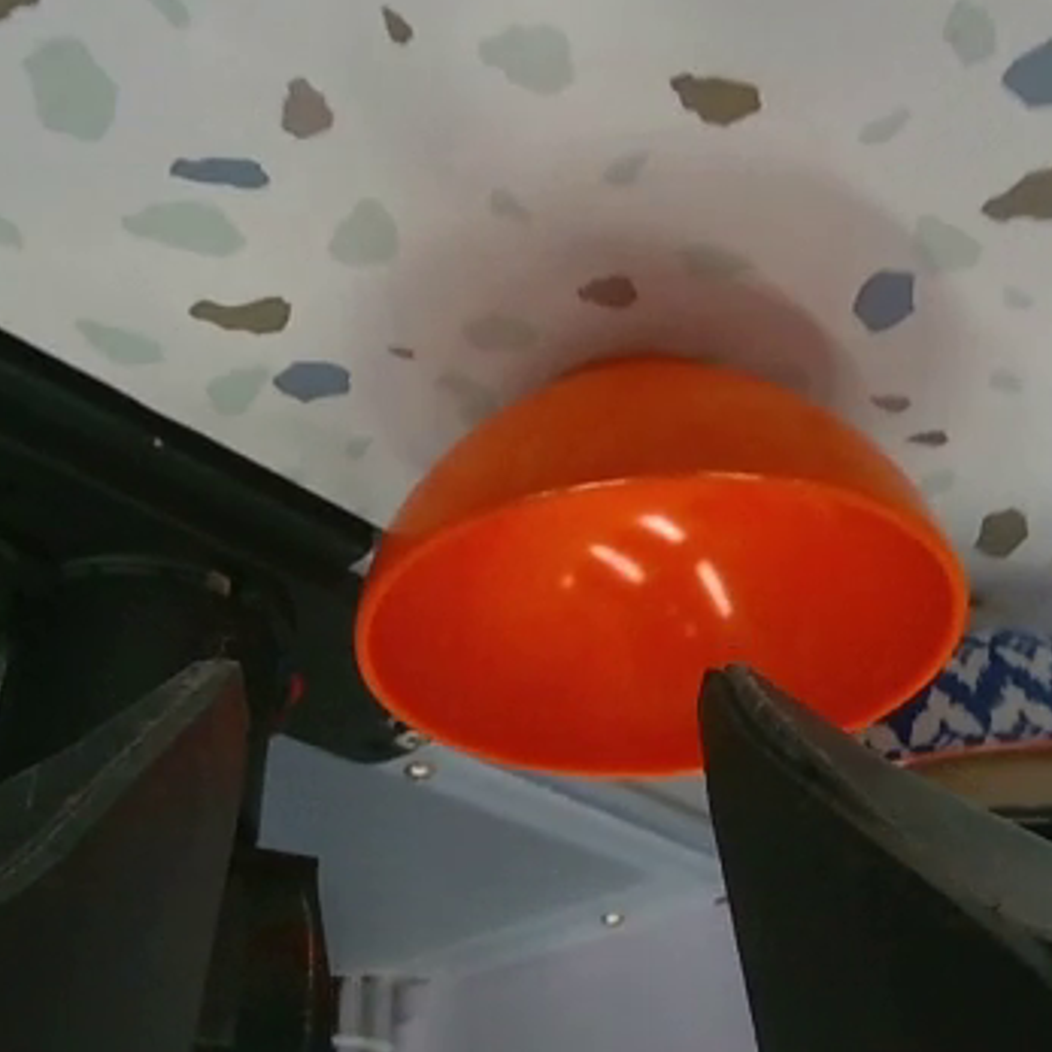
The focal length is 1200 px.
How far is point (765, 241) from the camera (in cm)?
21.7
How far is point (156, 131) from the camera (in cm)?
19.8
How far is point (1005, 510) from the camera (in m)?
0.285
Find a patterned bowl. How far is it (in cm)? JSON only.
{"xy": [1044, 732], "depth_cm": 26.1}
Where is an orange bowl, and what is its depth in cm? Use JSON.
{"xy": [659, 519], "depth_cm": 26.8}
